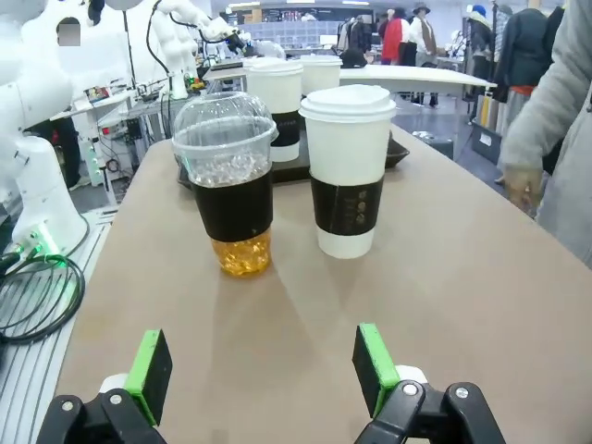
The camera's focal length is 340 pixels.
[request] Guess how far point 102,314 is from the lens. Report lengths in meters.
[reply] 0.297 metres
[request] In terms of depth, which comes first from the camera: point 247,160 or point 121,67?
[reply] point 247,160
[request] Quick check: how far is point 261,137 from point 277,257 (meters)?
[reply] 0.150 metres
